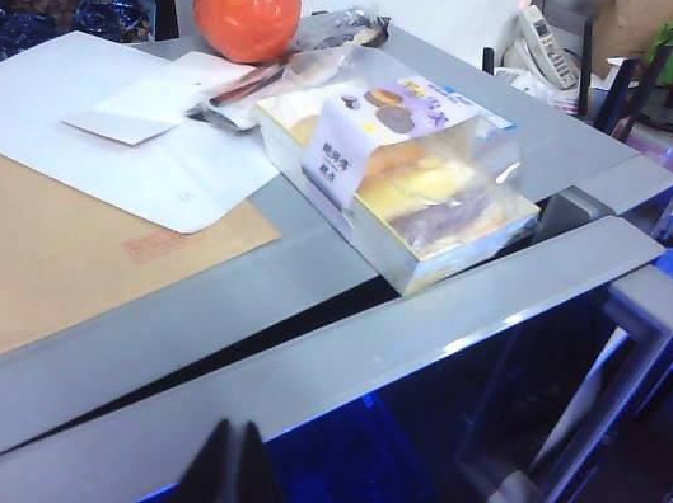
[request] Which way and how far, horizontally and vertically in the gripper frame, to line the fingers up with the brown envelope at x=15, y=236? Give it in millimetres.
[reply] Left: 119 mm and down: 64 mm.
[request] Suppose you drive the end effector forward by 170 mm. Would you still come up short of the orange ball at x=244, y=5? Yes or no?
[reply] Yes.
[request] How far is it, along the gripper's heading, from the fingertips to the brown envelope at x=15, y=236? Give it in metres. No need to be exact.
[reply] 0.16 m.
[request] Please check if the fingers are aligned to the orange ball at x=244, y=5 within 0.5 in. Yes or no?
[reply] No.
